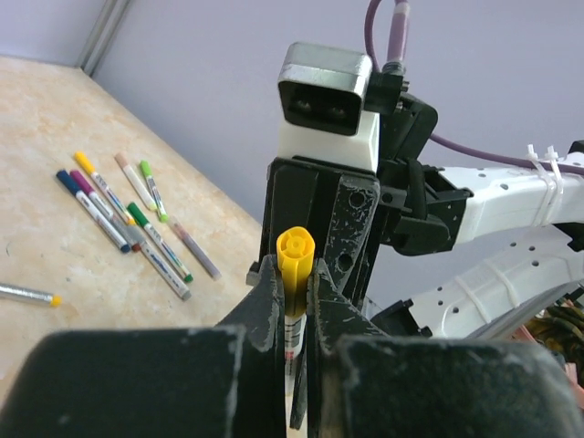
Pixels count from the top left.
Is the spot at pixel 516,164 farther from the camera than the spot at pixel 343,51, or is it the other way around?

the spot at pixel 516,164

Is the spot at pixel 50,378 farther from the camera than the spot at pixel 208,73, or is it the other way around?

the spot at pixel 208,73

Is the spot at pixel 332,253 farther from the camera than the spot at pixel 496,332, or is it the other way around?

the spot at pixel 496,332

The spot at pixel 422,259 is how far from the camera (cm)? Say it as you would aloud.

seventy-four centimetres

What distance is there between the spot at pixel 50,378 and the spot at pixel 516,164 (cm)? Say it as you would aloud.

forty-three centimetres

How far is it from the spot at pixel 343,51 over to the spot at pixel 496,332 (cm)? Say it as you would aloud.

sixty-five centimetres

